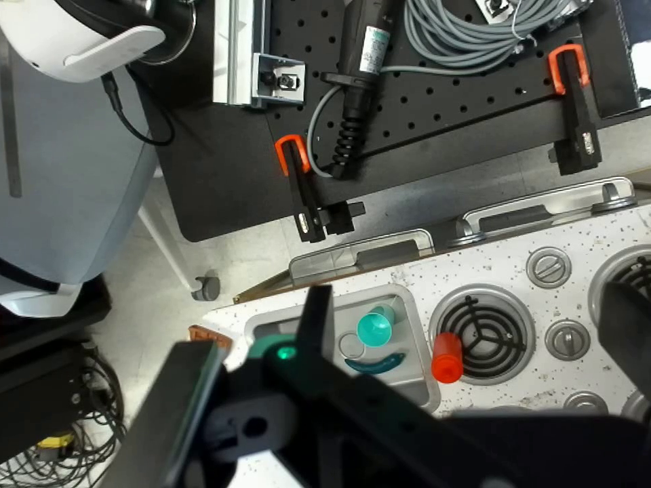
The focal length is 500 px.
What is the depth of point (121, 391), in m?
1.530
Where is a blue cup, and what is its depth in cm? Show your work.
Position in the image: (377, 322)
Opposite edges: (370, 347), (379, 305)
Size in the image = √((379 − 370)² + (347 − 305)²) = 43 px
Physical size ≈ 5.7 cm
Depth = focal length × physical size ÷ size in the image = 500 × 5.7 ÷ 43 = 66.3 cm
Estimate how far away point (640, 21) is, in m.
0.425
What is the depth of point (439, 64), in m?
0.459
